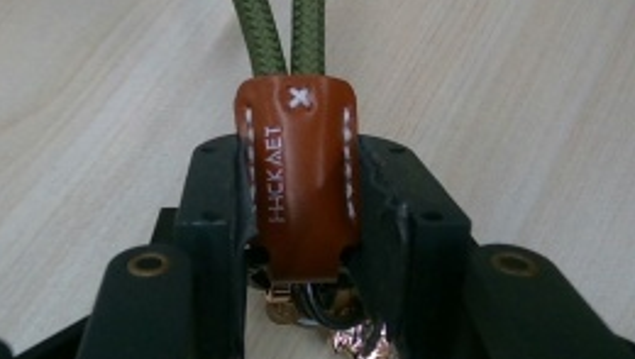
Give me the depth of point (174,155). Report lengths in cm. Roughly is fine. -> ~14 cm
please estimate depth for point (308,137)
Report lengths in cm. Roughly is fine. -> ~9 cm
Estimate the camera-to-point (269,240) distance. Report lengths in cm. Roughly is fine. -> ~9 cm
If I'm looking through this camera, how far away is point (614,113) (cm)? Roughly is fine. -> ~16 cm
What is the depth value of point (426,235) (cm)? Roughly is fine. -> ~8 cm
